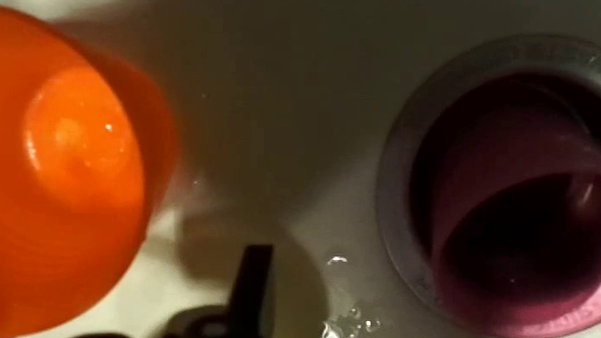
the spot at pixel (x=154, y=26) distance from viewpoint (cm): 22
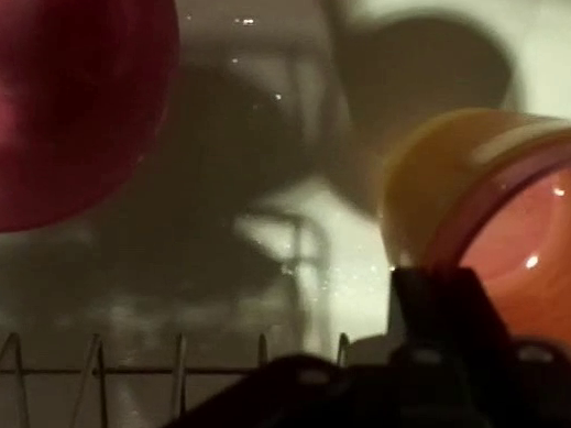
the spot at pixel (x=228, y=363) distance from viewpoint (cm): 31
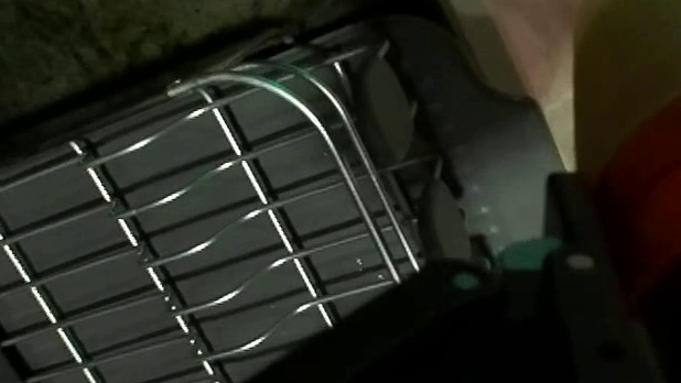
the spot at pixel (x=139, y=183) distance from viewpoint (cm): 48
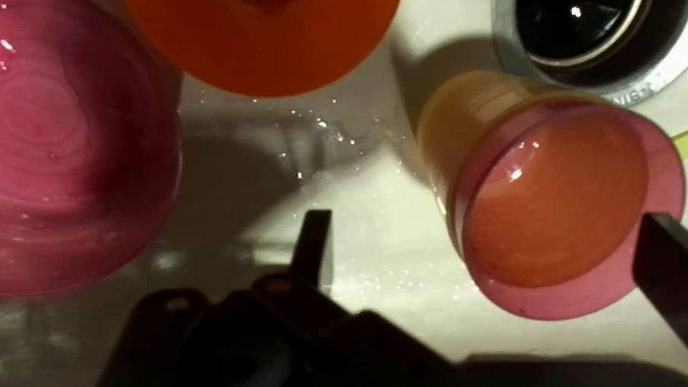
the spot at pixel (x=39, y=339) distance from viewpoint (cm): 27
